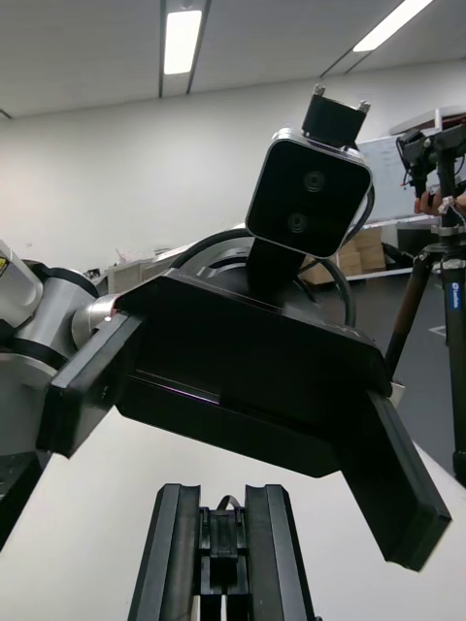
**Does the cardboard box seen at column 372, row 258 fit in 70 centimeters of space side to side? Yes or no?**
Yes

